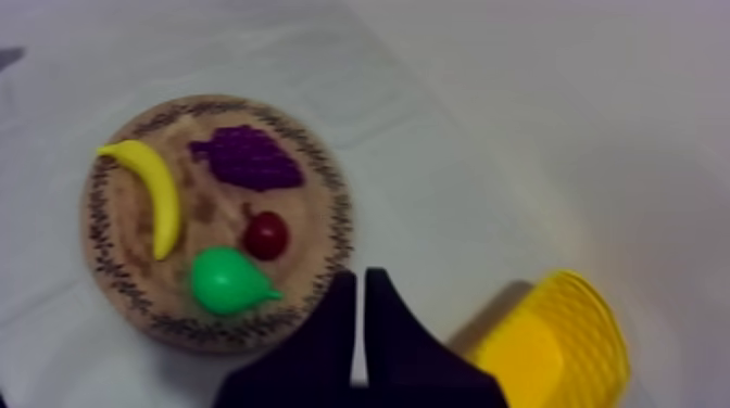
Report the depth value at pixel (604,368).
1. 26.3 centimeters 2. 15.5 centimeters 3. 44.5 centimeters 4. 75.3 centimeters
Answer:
3.
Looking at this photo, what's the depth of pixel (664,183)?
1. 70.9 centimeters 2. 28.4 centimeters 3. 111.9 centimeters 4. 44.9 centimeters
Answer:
4.
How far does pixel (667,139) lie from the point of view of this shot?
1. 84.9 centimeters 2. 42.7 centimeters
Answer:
2.
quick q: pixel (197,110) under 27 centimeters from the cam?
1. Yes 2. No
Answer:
2.
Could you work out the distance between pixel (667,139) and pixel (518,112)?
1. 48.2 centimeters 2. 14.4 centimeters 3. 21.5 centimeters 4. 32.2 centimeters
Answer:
3.
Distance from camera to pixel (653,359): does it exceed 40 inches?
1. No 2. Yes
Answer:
1.
